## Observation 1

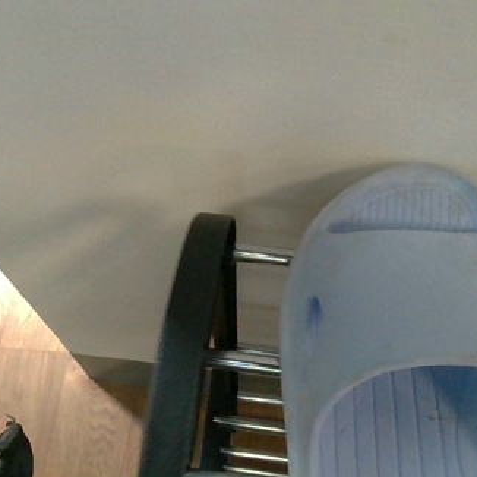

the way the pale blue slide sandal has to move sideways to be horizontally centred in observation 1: left.
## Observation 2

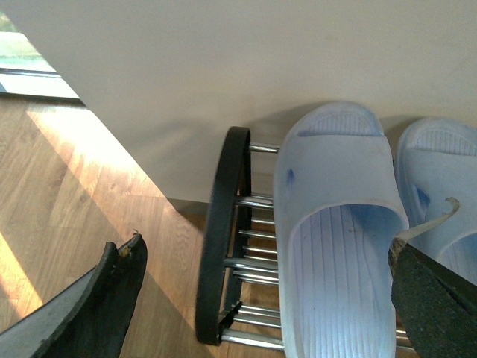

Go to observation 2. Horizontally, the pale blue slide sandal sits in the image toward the right.
